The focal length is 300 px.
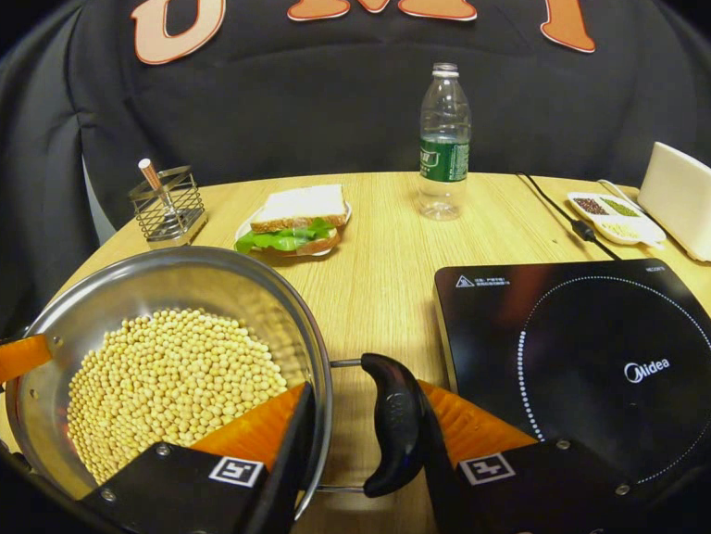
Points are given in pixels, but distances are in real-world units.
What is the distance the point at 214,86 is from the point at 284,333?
639mm

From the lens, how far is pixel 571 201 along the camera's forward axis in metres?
0.365

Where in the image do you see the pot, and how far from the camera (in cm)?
(171,291), 21.9 cm

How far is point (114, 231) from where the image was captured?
61.4 cm

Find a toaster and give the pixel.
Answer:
[691,197]

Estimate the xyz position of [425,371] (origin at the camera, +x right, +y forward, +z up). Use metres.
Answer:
(0.051, 0.199, -0.086)

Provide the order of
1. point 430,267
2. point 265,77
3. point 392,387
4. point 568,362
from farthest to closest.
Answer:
point 265,77 > point 430,267 > point 568,362 > point 392,387

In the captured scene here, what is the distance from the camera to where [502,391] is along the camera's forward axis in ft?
0.441

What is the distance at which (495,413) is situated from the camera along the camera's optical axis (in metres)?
0.125

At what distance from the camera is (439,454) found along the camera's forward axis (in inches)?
3.04

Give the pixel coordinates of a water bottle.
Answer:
[444, 141]

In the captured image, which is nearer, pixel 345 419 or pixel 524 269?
pixel 345 419

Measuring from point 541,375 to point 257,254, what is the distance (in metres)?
0.307

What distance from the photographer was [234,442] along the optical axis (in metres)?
0.083

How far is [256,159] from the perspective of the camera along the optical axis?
1.991 ft

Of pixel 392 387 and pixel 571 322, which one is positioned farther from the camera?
pixel 571 322

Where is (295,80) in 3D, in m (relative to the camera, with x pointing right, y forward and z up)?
(-0.121, 0.471, 0.424)

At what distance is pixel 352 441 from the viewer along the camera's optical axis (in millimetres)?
161

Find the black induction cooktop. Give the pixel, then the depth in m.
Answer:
(589,364), 0.133 m

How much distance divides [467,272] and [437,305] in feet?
0.136

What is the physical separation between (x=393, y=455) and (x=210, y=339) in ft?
0.557

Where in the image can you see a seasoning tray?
(614, 217)
